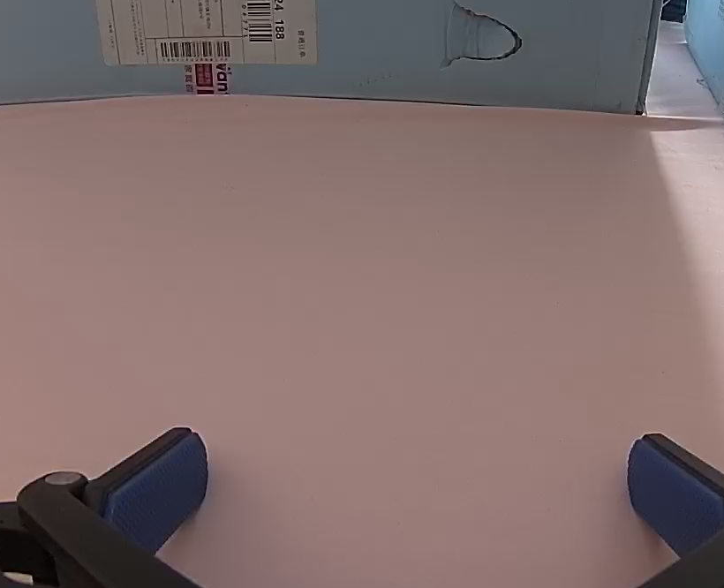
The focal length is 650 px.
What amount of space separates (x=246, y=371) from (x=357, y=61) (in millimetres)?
198

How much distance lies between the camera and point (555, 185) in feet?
0.849

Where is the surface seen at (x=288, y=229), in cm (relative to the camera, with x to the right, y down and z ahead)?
(-2.7, -2.4, 24.0)

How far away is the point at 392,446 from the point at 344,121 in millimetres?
193

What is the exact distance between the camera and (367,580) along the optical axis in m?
0.132

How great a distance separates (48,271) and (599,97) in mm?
264

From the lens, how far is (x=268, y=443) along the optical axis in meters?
0.163

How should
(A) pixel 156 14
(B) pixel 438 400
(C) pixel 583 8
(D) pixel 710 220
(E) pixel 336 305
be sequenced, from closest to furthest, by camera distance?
(B) pixel 438 400, (E) pixel 336 305, (D) pixel 710 220, (C) pixel 583 8, (A) pixel 156 14

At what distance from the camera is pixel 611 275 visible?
211mm

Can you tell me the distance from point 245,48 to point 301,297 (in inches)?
7.13

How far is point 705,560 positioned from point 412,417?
0.351 feet

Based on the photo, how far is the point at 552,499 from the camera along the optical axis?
14.5 centimetres

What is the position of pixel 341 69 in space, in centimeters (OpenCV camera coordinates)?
(-1.2, -11.5, 32.6)

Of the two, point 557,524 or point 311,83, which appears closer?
point 557,524

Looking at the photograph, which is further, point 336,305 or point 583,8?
point 583,8

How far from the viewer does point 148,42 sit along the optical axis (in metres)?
0.334

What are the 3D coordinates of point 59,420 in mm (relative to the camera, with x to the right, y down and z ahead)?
(-86, 35, 170)

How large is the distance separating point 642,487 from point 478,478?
40 millimetres

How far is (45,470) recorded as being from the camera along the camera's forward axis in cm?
15.6

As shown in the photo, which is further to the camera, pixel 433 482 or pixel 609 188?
pixel 609 188

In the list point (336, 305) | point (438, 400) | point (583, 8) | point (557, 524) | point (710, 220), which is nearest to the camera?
point (557, 524)

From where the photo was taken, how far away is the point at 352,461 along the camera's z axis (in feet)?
0.518

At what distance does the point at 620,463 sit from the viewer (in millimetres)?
151
